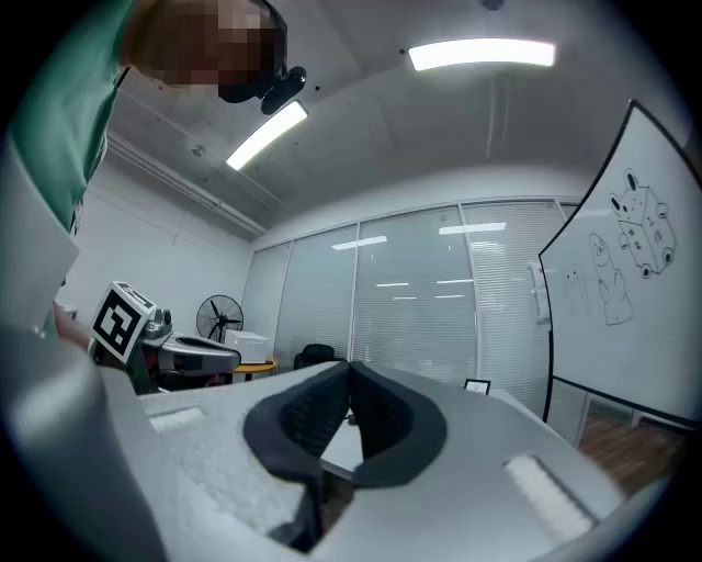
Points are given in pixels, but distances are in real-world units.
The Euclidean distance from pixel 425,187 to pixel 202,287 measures 3.55m.
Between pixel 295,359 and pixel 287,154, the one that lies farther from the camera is pixel 287,154.
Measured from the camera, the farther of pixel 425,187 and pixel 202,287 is pixel 202,287.
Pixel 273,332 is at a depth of 2.05m.
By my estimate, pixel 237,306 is 2.36m from the camera.
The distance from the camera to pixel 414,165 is 1.88m.
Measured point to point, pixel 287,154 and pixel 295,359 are 3.10m apart.
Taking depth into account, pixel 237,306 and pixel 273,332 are 0.90m apart.
